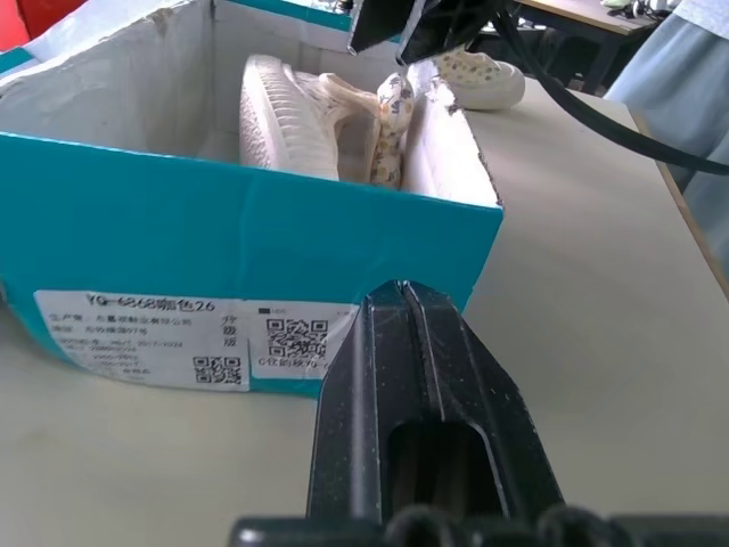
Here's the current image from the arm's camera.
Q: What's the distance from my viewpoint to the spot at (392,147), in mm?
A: Around 218 millimetres.
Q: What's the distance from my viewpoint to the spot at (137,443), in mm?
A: Around 141 millimetres.
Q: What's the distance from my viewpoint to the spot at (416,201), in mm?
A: Around 101 millimetres.
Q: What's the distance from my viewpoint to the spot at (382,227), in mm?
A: Around 105 millimetres.
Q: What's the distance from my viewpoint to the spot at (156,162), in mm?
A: Around 95 millimetres.
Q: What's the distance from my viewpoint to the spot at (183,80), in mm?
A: Around 226 millimetres.
